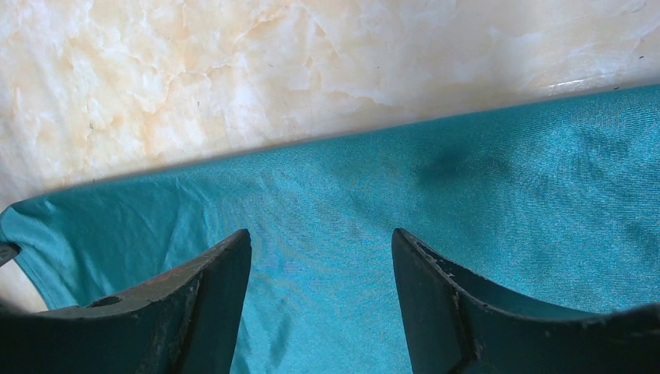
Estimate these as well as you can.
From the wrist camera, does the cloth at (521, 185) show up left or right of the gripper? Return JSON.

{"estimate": "right"}

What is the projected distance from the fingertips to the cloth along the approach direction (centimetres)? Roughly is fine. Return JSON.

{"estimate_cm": 1}

